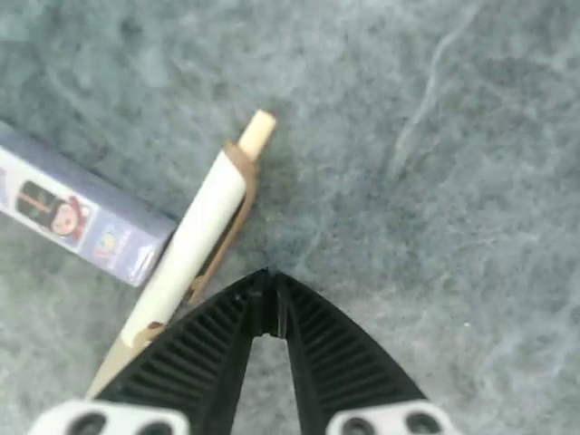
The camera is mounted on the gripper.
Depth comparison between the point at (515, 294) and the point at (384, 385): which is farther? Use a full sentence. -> Looking at the point at (515, 294) and the point at (384, 385), the one further back is the point at (515, 294).
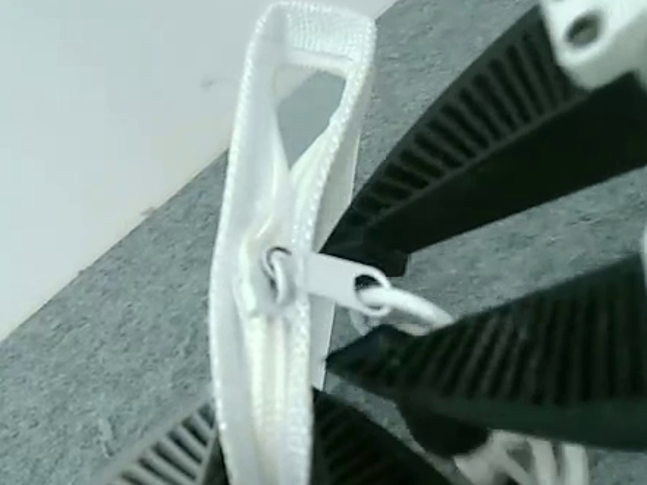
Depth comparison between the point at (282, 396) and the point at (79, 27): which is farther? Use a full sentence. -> Looking at the point at (282, 396) and the point at (79, 27), the one further back is the point at (79, 27).
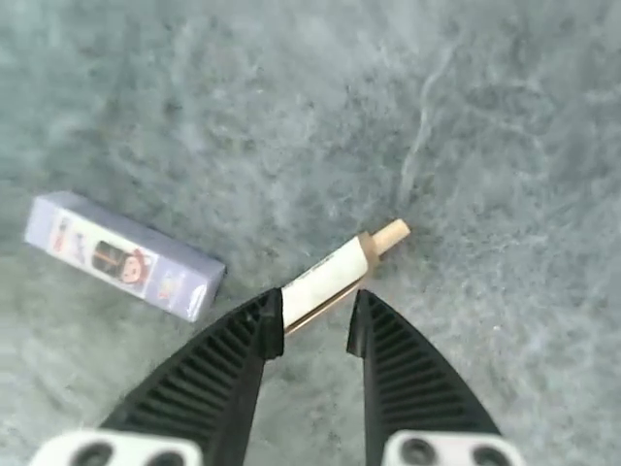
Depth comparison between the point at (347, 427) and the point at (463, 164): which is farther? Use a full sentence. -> Looking at the point at (347, 427) and the point at (463, 164), the one further back is the point at (347, 427).
